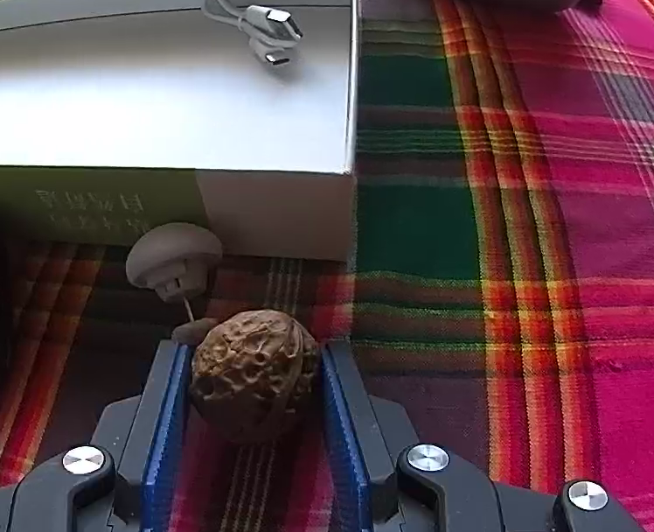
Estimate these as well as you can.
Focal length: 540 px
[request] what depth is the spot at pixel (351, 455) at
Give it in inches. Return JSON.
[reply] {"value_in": 3.3}
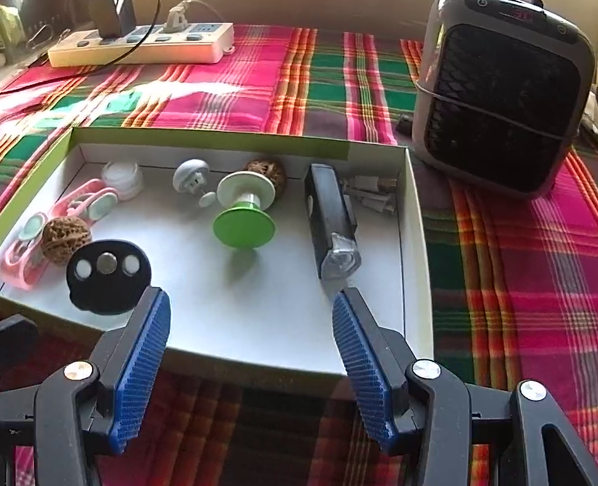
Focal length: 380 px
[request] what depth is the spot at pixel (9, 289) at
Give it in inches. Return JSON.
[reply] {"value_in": 7.3}
